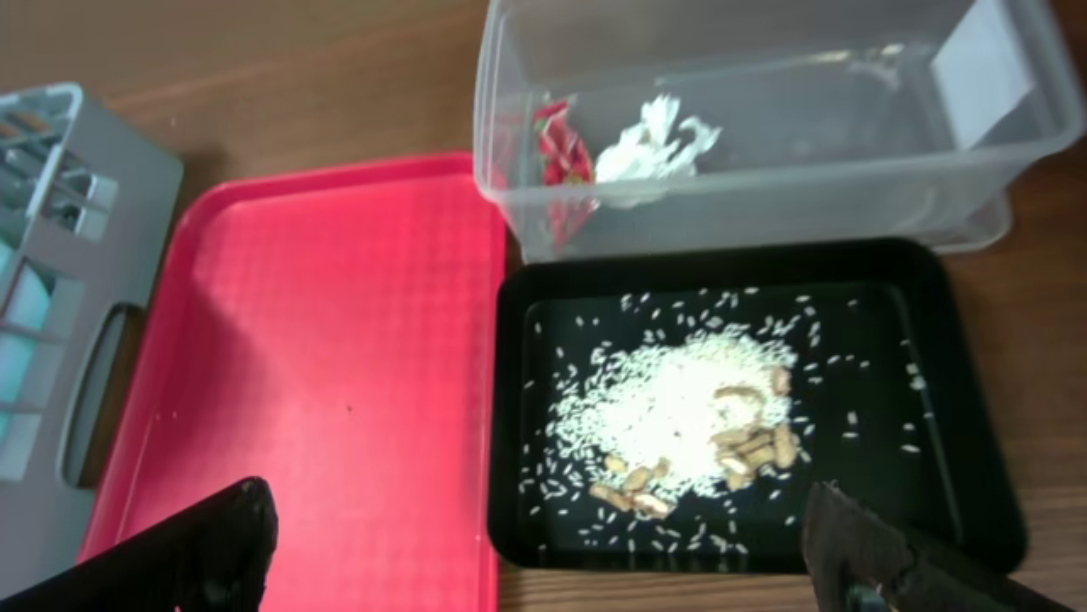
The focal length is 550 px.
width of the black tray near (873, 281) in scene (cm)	19.1
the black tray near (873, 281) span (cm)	27.1
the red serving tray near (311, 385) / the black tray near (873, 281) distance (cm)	39.9
